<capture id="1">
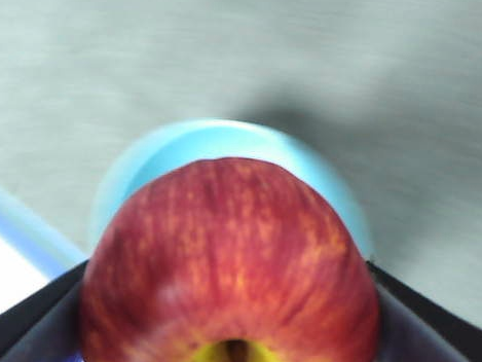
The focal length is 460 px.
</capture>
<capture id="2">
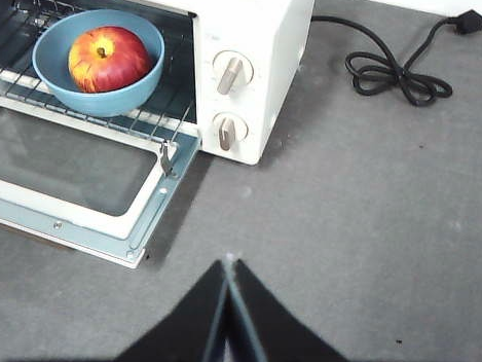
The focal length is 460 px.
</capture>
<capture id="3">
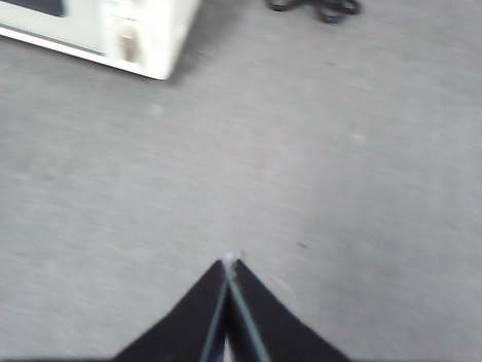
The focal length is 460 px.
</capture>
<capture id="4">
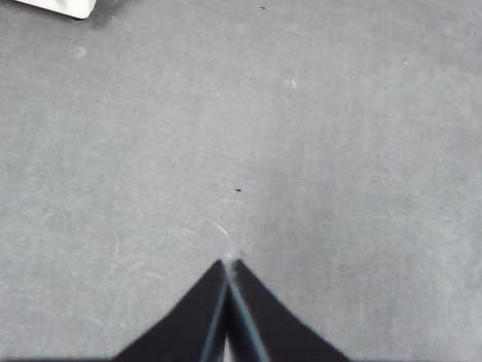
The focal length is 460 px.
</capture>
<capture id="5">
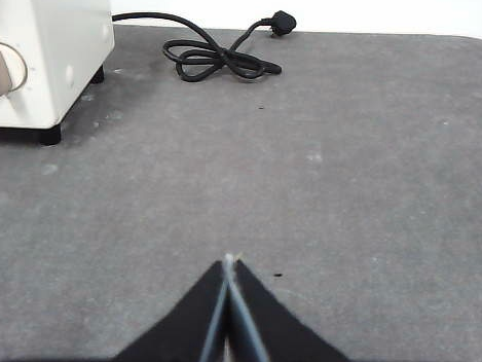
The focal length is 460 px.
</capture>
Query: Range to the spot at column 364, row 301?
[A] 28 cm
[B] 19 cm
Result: A
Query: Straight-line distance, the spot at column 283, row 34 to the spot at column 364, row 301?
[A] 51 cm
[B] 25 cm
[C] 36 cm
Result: A
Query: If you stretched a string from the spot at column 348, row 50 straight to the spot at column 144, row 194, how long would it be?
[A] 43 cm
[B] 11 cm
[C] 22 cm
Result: A
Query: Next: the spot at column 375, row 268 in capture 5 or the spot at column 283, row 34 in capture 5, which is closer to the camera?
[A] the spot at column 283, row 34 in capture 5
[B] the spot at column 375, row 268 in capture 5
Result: B
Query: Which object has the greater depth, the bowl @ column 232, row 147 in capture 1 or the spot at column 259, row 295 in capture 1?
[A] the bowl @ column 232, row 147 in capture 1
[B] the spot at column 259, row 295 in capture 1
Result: A
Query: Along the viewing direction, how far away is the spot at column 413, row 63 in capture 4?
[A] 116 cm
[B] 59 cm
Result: B
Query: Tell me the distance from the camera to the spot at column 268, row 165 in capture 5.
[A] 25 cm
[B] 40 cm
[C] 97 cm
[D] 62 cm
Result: B
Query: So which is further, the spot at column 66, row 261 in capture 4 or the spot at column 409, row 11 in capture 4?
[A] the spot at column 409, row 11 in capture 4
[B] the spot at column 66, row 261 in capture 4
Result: A
